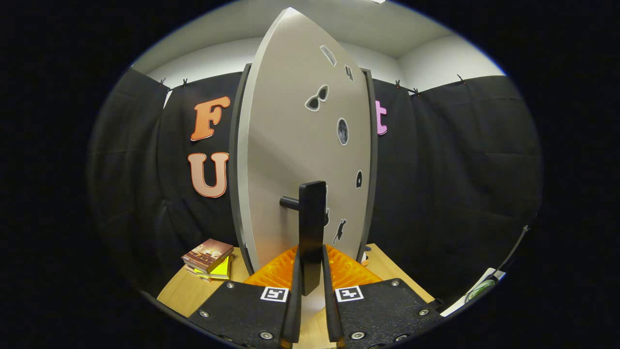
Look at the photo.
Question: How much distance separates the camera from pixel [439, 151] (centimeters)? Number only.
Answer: 81.2

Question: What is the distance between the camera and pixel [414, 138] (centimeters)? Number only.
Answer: 96.3

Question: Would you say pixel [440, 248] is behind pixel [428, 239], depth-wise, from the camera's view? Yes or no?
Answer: No.

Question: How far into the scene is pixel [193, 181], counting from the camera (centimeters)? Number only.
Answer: 77.5

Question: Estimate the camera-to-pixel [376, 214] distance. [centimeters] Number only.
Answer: 101.6

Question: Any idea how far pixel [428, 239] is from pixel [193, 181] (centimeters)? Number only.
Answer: 163.4

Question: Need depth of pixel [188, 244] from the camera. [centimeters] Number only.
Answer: 82.1

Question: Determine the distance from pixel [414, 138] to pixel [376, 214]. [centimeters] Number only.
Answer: 69.6

